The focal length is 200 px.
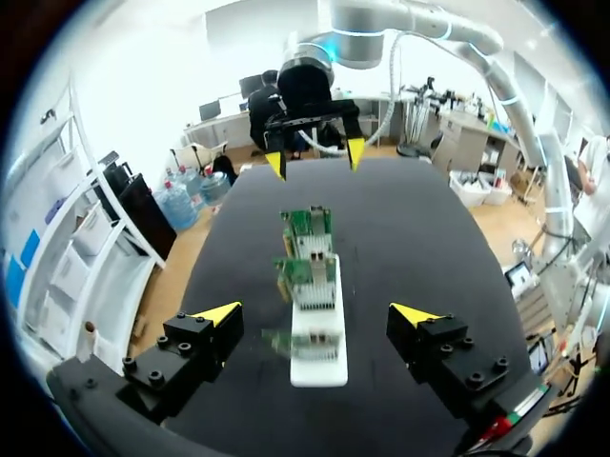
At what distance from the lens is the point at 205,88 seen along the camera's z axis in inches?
83.59

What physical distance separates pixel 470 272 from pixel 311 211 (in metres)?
0.34

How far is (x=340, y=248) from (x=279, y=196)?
0.24 meters

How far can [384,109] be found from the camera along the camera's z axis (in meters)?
2.16

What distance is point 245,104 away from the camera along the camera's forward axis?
197.3cm

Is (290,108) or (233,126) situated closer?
(290,108)

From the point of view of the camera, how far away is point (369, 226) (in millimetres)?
428

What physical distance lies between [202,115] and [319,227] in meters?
2.74

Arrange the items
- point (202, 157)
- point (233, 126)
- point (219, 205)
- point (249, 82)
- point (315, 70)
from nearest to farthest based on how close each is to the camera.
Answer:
point (315, 70)
point (219, 205)
point (202, 157)
point (249, 82)
point (233, 126)

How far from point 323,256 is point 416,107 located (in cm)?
253.4

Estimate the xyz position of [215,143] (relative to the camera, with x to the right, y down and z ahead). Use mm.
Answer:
(-1664, -1512, 2850)

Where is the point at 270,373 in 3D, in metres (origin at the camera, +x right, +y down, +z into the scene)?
(-0.065, 0.207, 0.236)

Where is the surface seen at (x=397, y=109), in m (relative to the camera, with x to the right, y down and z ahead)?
(1.149, -1.696, 2.215)

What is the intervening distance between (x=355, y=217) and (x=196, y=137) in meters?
3.10

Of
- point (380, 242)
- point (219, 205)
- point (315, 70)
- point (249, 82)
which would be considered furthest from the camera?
point (249, 82)

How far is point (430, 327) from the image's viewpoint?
0.07m

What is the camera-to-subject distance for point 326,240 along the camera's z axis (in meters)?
0.28

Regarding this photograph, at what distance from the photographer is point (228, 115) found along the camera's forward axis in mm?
1963

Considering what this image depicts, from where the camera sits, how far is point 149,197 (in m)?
1.22

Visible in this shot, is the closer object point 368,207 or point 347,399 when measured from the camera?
point 347,399

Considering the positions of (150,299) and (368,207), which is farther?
(150,299)

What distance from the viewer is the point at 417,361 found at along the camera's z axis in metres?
0.07

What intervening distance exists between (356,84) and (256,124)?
62.16 inches
